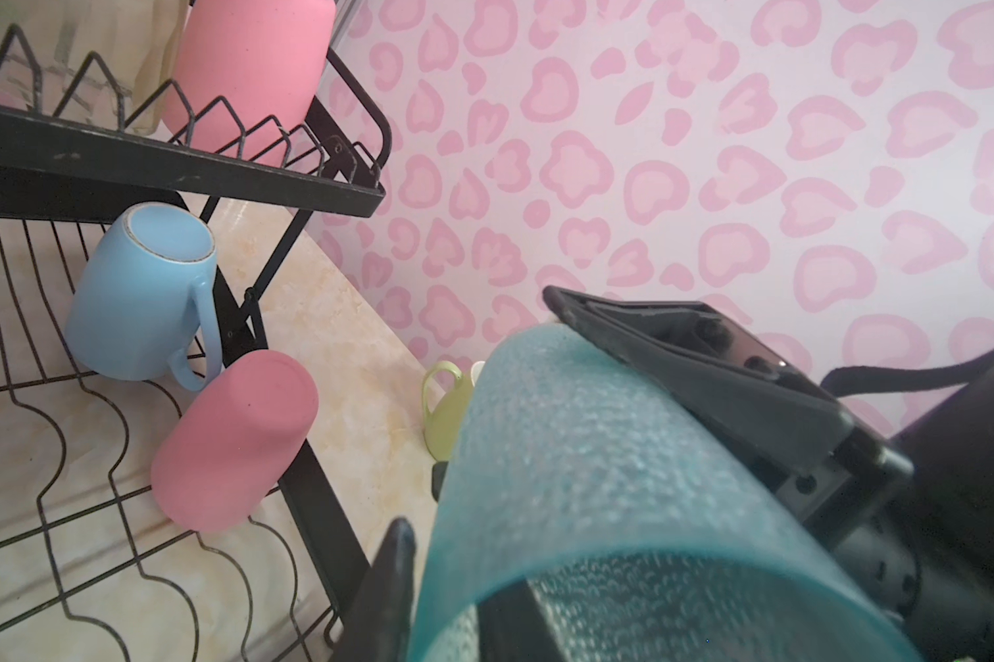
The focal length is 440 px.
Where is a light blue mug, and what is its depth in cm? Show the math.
Location: (141, 311)
Opposite edges: (138, 379), (165, 204)
Span in the image = sqrt((165 - 138)^2 + (379 - 204)^2) = 177 px
Actual span ≈ 12.1 cm
Distance = focal length * actual span / span in the image = 440 * 12.1 / 177 = 30.1 cm
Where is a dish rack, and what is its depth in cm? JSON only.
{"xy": [9, 563], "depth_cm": 23.3}
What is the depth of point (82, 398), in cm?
30.5
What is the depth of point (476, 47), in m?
0.57
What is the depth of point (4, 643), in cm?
21.4
